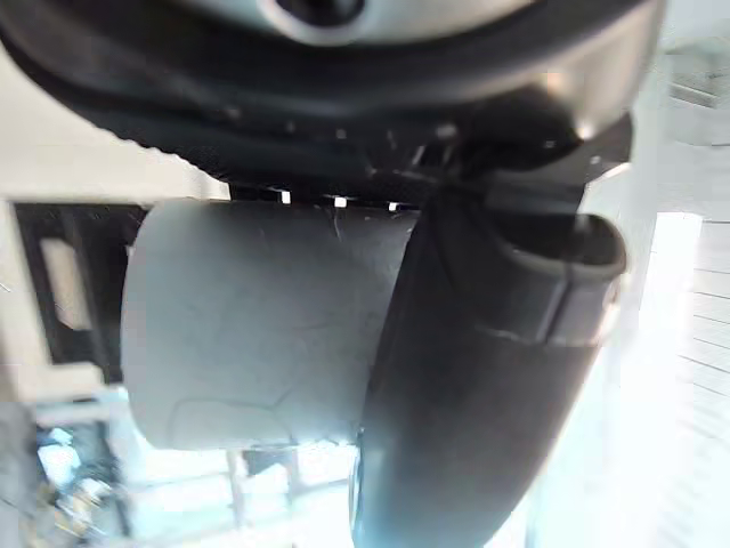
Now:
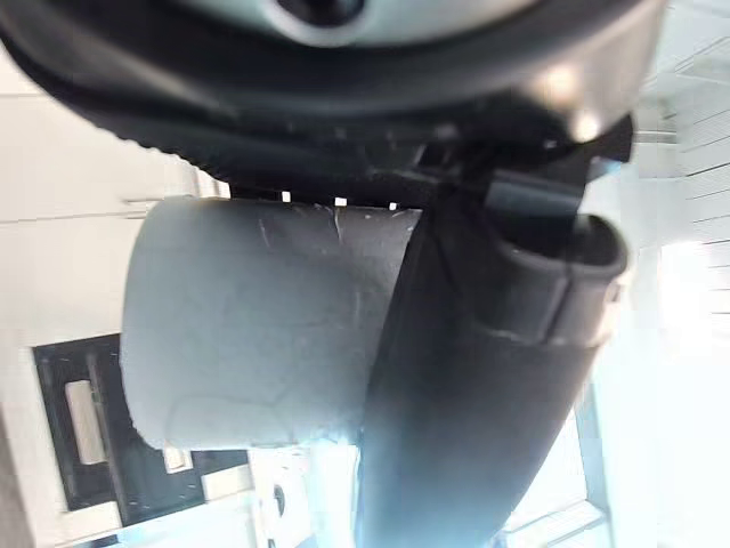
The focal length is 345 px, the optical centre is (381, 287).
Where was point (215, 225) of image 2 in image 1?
moved
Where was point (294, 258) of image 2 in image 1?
moved
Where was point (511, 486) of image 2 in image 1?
on the gripper
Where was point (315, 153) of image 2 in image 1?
on the gripper
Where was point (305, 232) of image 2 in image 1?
moved
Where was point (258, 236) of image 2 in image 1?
moved
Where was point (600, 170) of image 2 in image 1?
on the gripper
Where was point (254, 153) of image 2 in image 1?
on the gripper
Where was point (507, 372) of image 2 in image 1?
on the gripper
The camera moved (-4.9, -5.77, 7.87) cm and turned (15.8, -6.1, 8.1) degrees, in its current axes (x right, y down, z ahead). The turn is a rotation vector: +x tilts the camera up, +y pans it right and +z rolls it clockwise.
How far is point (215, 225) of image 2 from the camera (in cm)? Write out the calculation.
Match in image 1: it moved, so can't triangulate
Depth by eye ~ 9.4 cm
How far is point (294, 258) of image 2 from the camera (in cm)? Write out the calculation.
Match in image 1: it moved, so can't triangulate
Depth by eye ~ 9.2 cm
